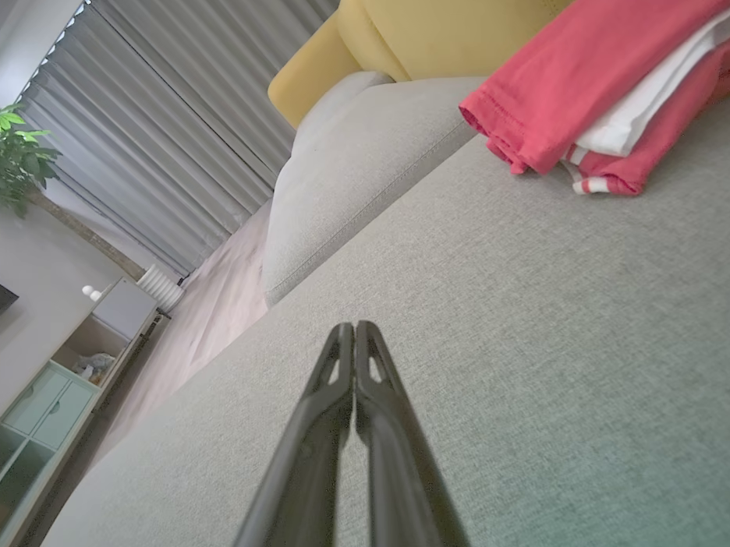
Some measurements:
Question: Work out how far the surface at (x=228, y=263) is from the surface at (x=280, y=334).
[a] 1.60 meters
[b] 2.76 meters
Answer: b

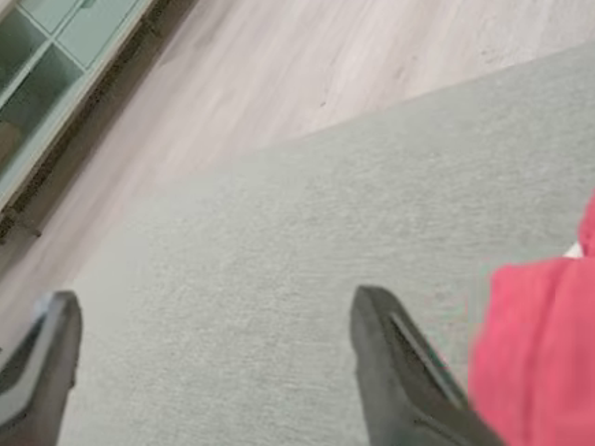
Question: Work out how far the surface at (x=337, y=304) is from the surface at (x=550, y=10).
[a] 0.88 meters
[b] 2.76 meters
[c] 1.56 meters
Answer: a

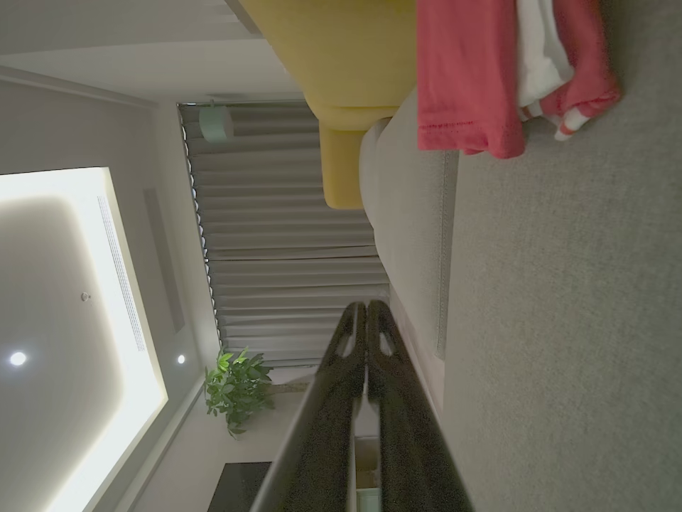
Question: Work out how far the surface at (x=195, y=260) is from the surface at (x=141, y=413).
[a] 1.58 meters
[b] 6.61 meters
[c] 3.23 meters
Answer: a

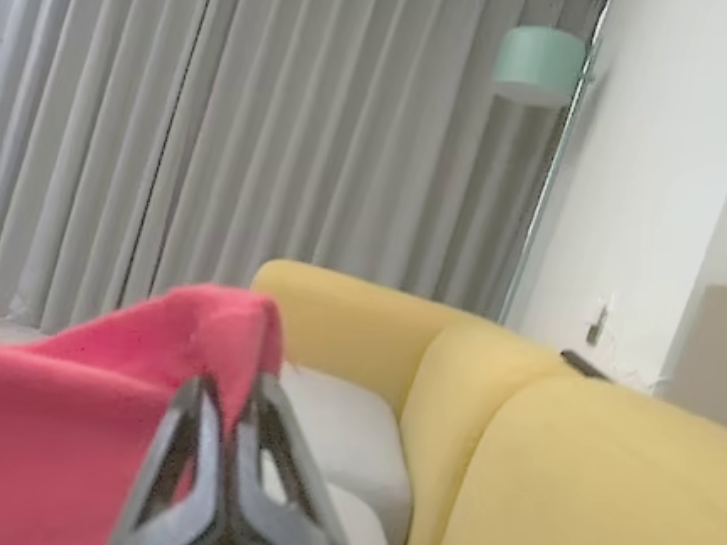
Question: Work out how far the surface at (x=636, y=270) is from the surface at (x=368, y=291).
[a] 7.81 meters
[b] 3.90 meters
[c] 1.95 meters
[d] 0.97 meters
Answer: d

